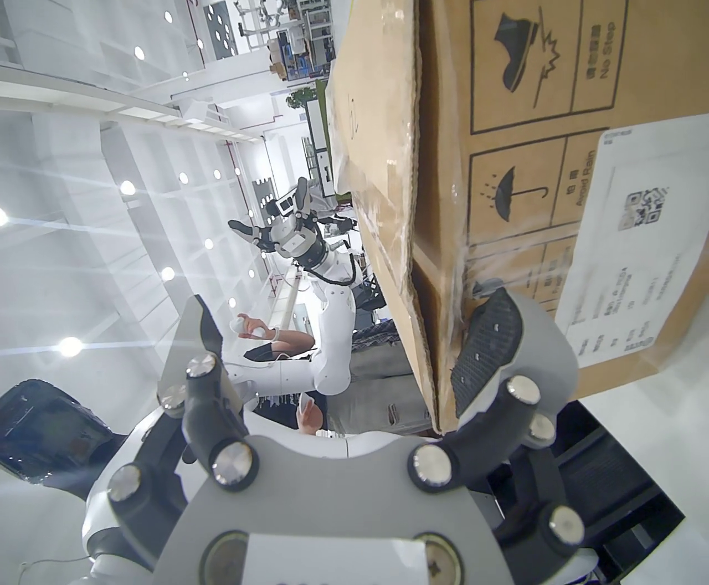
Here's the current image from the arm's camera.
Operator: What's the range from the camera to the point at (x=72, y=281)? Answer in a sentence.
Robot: In camera coordinates, the point at (x=72, y=281) has a depth of 3.6 metres.
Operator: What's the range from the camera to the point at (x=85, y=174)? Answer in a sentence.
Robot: In camera coordinates, the point at (x=85, y=174) has a depth of 3.9 metres.
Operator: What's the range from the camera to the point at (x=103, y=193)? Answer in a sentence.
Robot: In camera coordinates, the point at (x=103, y=193) has a depth of 4.1 metres.
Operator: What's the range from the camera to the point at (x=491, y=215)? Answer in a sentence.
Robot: In camera coordinates, the point at (x=491, y=215) has a depth of 0.1 metres.
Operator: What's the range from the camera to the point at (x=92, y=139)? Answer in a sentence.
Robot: In camera coordinates, the point at (x=92, y=139) has a depth of 4.0 metres.
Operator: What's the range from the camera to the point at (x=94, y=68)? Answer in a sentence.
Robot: In camera coordinates, the point at (x=94, y=68) has a depth of 3.7 metres.
